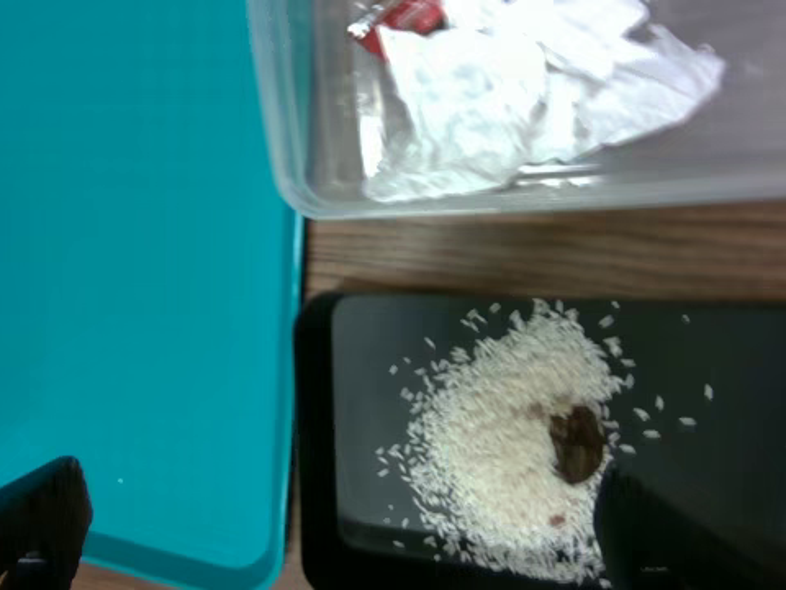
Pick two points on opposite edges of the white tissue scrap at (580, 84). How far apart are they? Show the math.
Physical size ≈ 14.3 cm
Edge pixels: (403, 102), (724, 70)
Apparent size = √((724 − 403)² + (102 − 70)²) = 323 px
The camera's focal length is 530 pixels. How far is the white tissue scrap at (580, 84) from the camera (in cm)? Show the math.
Depth = focal length × physical size / apparent size = 530 × 14.3 / 323 = 23.5 cm
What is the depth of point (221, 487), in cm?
36.0
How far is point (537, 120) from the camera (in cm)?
25.0
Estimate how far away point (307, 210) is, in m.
0.203
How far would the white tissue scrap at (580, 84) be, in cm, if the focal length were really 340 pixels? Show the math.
Depth = focal length × physical size / apparent size = 340 × 14.3 / 323 = 15.1 cm
